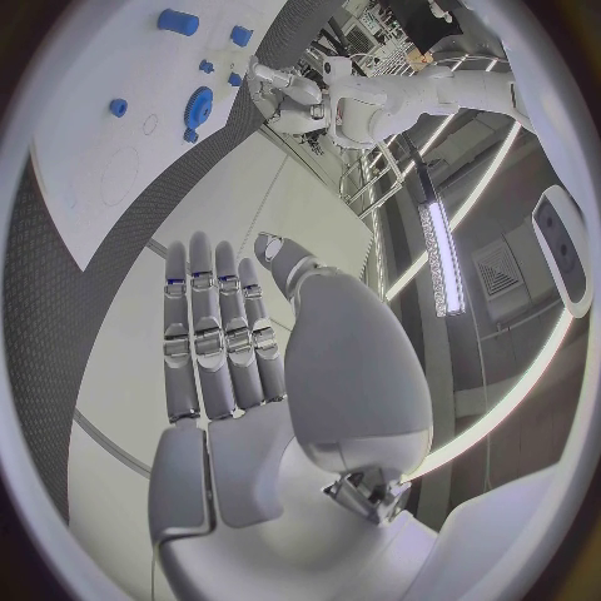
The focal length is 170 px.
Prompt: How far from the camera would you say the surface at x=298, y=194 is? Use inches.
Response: 49.1

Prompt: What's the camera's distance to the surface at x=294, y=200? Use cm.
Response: 124.7

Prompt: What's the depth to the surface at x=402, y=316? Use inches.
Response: 86.8

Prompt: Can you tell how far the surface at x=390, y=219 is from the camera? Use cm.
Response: 263.7

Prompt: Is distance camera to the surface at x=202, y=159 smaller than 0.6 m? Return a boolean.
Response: true

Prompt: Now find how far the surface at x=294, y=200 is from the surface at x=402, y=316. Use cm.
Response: 202.7

